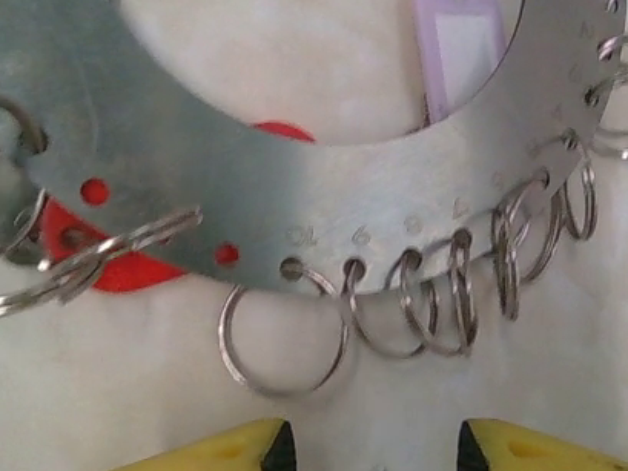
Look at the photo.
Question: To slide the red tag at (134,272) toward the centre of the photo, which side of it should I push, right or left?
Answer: left

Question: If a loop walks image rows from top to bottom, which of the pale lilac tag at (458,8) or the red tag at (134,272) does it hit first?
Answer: the pale lilac tag

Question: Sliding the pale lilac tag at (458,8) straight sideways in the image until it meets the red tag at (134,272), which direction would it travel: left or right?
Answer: left

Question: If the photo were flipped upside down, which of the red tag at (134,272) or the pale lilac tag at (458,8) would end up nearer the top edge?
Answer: the red tag

